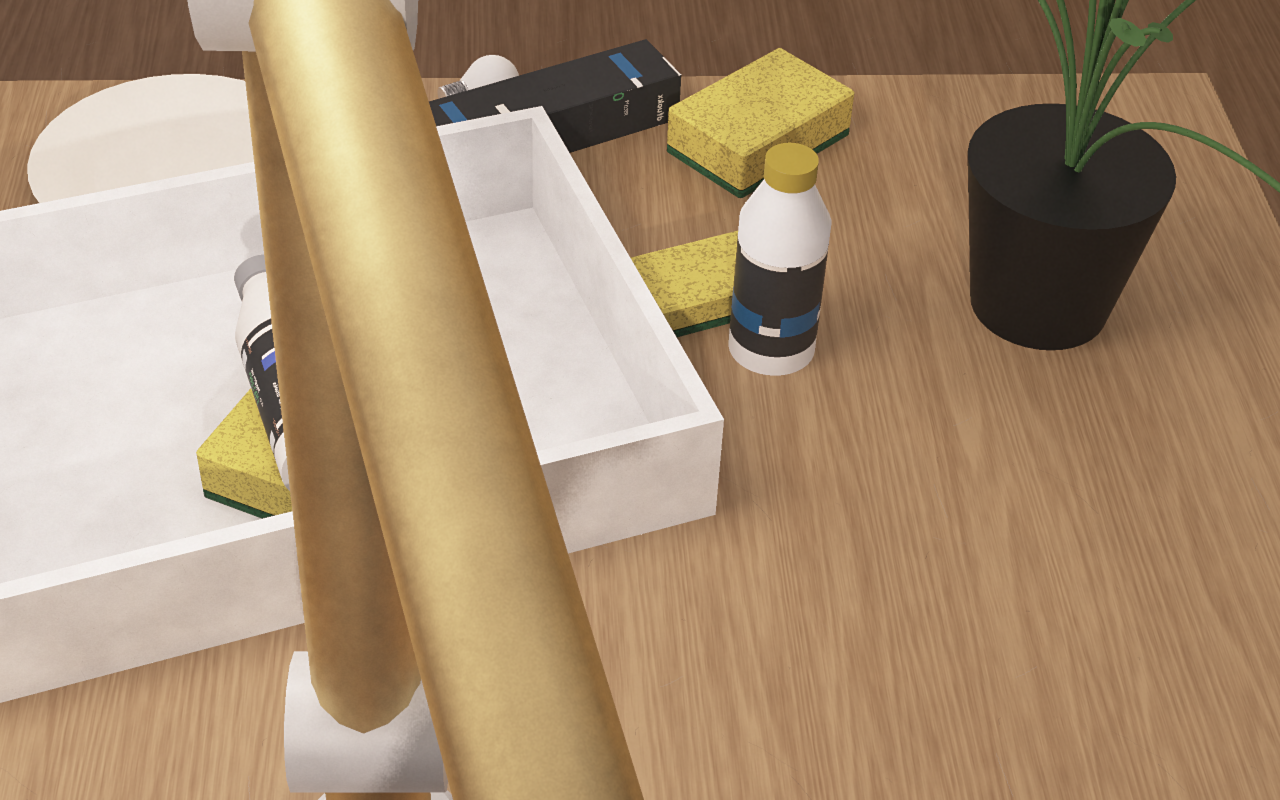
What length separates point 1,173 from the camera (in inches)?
50.20

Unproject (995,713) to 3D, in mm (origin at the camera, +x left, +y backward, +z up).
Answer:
(-182, -983, -160)

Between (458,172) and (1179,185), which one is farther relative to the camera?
(1179,185)

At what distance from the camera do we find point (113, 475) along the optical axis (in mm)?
1078

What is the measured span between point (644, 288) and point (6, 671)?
1.315 ft

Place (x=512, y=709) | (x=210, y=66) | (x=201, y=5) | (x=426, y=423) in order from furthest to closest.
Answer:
(x=210, y=66) → (x=201, y=5) → (x=426, y=423) → (x=512, y=709)

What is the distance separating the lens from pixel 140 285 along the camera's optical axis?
1189 millimetres

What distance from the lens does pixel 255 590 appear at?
0.980 m

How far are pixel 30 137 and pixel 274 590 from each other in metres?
0.479

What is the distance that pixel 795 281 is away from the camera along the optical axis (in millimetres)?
1108

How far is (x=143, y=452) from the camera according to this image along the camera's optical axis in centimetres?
109.1

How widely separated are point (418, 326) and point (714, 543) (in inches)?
22.24

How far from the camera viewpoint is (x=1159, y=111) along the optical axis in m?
1.370

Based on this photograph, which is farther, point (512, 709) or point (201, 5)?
point (201, 5)

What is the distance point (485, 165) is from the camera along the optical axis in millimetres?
1225

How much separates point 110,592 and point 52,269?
29.2 cm

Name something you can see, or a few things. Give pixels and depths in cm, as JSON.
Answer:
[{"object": "bottle", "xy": [780, 265], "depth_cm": 109.9}]

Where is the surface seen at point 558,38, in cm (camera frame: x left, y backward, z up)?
(10.7, -253.0, 47.6)
